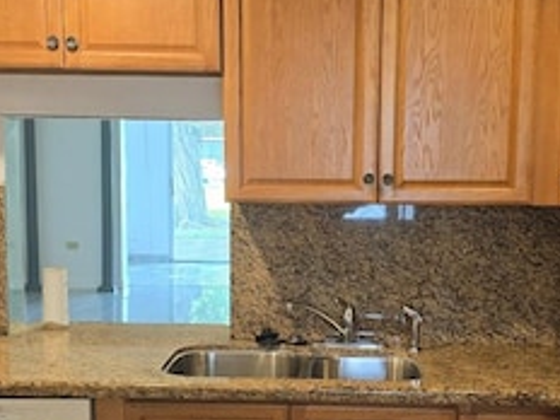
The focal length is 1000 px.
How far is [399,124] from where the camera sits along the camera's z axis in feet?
9.70

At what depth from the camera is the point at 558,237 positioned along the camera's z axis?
323cm

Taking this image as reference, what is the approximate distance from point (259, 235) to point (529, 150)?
93 cm

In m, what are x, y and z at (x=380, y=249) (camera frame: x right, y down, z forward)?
(0.33, 0.13, 3.29)

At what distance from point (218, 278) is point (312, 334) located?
42 cm

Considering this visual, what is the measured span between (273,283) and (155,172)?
63 cm

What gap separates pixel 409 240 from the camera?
3.28m

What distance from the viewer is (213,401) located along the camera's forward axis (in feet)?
8.79

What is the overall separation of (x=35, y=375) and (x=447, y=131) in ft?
4.51

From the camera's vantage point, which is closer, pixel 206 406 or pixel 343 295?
pixel 206 406

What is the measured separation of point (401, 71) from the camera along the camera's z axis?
2944 millimetres

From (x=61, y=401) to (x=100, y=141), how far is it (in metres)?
1.10

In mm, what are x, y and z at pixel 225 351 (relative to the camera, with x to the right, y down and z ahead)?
(-174, 454, 3174)

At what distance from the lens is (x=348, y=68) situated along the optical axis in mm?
2960

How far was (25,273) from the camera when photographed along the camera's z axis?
3.50 m

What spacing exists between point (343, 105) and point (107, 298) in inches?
49.4

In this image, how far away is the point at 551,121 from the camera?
2.92 meters

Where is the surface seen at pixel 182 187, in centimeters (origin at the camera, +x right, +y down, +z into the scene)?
(-35, -8, 358)

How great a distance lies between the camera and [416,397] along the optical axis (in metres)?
2.61

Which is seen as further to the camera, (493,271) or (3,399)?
(493,271)

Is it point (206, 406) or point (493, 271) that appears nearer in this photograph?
point (206, 406)
